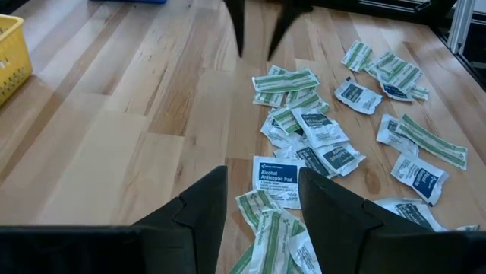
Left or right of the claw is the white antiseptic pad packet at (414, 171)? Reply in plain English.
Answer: Going by the photo, right.
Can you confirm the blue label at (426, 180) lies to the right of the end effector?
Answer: Yes
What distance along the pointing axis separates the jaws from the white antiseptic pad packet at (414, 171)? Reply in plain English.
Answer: It's 14.2 centimeters.
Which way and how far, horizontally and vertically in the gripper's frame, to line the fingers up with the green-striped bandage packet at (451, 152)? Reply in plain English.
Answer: Move 24.0 centimeters right and 6.1 centimeters down.
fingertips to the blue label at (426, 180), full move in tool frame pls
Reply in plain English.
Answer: Move the gripper 18.4 centimeters right, 7.5 centimeters down and 13.4 centimeters forward.
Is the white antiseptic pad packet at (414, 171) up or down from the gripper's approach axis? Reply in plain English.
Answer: Move down.
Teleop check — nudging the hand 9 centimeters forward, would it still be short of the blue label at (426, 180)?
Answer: Yes
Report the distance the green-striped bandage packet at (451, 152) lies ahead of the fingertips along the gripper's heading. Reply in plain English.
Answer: The green-striped bandage packet at (451, 152): 17.5 centimeters.
